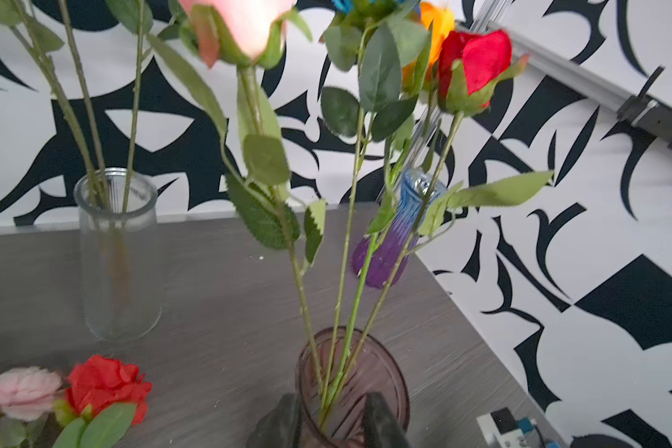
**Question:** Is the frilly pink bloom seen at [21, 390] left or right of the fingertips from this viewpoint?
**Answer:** Left.

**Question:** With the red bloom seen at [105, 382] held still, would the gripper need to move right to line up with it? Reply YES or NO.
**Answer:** NO.

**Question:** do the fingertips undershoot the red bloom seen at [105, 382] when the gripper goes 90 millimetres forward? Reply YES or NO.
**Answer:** YES.

